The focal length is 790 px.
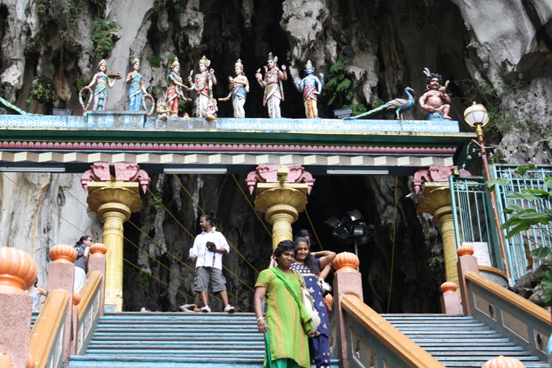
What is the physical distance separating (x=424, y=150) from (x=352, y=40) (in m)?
5.88

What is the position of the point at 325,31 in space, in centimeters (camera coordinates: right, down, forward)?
(125, -385, 2005)

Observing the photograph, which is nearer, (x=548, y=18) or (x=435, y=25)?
(x=548, y=18)

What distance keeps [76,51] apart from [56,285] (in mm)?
12111

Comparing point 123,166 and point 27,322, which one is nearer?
point 27,322

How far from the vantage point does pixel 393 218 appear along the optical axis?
20.0m

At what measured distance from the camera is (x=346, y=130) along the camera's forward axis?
1517cm

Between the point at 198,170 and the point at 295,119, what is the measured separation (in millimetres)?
2125

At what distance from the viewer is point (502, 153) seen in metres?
16.2

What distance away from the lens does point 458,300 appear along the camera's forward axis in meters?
11.0

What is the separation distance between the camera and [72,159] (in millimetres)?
14570

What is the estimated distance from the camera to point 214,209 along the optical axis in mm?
21469

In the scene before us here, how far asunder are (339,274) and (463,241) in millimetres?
6371

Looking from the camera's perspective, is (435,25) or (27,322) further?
(435,25)

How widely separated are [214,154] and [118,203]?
201 centimetres

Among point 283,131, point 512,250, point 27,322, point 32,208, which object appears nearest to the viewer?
point 27,322

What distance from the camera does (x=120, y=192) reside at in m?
14.3

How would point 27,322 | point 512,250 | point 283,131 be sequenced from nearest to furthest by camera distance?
point 27,322 < point 512,250 < point 283,131

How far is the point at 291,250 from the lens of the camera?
7.18 meters

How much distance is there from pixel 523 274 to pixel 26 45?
12.0 m

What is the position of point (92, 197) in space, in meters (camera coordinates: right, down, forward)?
(-3.34, 0.25, 14.41)

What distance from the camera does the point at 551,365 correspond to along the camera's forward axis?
4137mm

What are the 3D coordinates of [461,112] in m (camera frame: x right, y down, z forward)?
(4.58, -1.78, 19.62)
